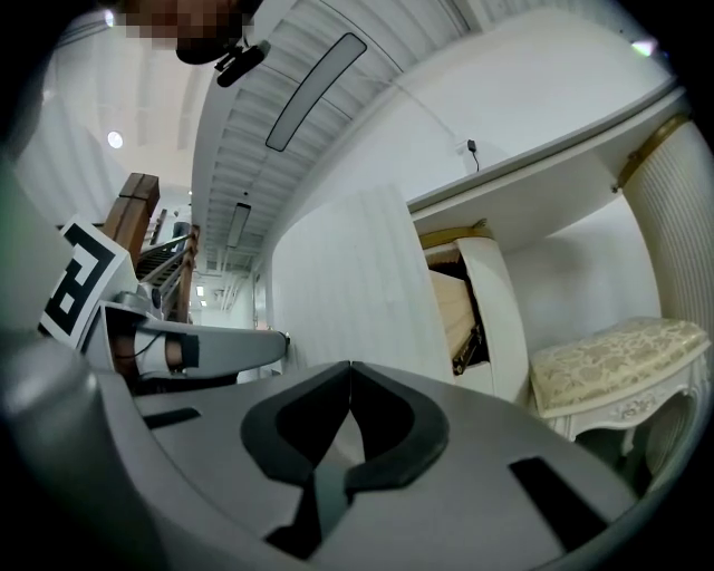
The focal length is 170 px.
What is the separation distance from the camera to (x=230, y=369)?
0.09 metres

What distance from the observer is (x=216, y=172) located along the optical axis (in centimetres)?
166.1

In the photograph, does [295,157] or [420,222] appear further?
[295,157]

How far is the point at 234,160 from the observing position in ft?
5.26

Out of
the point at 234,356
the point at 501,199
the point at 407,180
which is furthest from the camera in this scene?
the point at 407,180

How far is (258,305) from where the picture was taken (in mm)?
3188

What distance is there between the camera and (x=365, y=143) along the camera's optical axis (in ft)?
4.02

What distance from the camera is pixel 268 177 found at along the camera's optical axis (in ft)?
6.64

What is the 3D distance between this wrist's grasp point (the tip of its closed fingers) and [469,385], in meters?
0.26

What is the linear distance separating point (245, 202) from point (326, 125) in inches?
68.93

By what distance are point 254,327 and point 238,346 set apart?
4.00 metres

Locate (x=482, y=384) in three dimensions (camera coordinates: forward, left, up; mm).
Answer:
(218, -216, -175)

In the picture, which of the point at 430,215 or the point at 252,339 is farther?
the point at 430,215

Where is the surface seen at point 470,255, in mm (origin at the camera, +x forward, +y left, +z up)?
(273, -212, 46)

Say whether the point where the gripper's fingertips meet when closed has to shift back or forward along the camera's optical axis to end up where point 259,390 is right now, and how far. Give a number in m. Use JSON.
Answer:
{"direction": "back", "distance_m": 0.048}

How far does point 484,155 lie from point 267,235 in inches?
140.06

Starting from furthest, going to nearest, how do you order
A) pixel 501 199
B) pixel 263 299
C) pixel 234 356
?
pixel 263 299 → pixel 501 199 → pixel 234 356

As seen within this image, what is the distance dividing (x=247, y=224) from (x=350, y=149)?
2539mm

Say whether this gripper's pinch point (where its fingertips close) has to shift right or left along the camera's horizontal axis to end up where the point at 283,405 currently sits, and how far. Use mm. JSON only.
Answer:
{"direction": "left", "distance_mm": 19}

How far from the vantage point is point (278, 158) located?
1786mm

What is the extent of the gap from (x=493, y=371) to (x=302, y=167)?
2.65 metres

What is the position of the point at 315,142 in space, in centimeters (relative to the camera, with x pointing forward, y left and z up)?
(167.6, 48.2, 168.4)

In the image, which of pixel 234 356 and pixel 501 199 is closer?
pixel 234 356

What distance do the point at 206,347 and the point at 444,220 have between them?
0.33m

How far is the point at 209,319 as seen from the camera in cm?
436.6

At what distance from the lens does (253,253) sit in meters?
3.44

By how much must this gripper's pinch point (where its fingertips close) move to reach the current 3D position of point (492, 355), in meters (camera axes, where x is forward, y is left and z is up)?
(0.120, -0.243, -0.075)
